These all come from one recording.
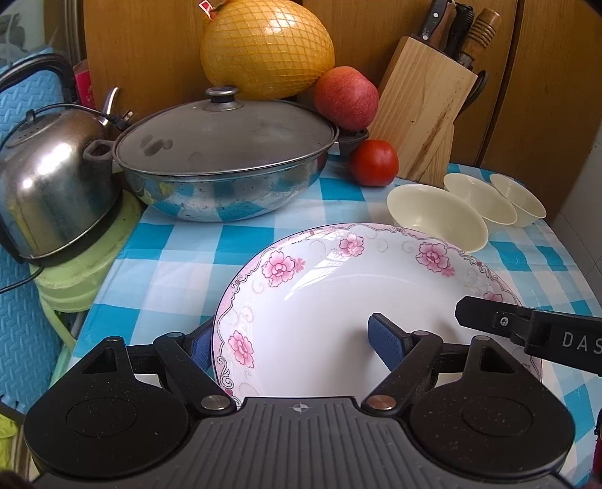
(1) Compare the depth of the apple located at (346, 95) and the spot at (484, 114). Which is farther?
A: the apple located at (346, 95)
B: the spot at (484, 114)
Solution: B
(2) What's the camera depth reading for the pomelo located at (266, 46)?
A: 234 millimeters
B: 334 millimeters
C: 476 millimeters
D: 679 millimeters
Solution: A
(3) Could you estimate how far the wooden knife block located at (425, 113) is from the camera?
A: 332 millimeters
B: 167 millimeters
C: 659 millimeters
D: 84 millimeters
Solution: A
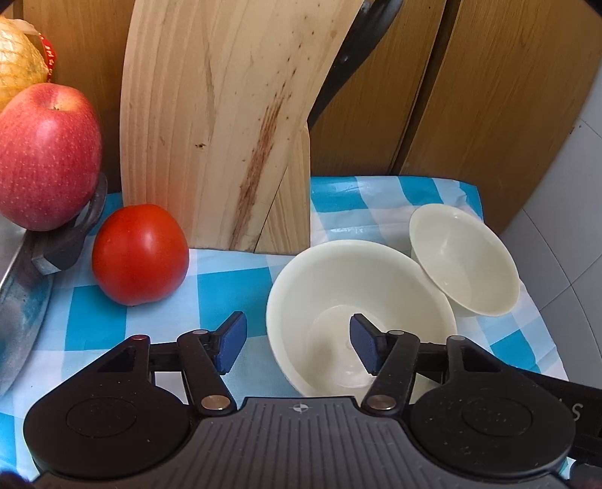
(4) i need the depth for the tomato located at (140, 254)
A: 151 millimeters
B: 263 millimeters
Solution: A
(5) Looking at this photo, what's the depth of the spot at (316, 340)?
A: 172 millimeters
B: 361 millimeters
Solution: A
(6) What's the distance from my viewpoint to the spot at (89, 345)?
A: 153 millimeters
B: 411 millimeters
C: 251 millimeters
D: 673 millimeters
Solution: A
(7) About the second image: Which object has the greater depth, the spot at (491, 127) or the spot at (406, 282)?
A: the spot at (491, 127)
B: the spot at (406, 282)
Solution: A
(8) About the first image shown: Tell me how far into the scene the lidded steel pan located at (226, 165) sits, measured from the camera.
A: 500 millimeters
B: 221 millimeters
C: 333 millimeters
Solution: B
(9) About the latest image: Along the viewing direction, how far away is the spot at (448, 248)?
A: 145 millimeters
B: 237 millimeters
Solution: B
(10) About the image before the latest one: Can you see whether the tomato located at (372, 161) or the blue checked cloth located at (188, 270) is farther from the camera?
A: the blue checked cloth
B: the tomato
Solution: B
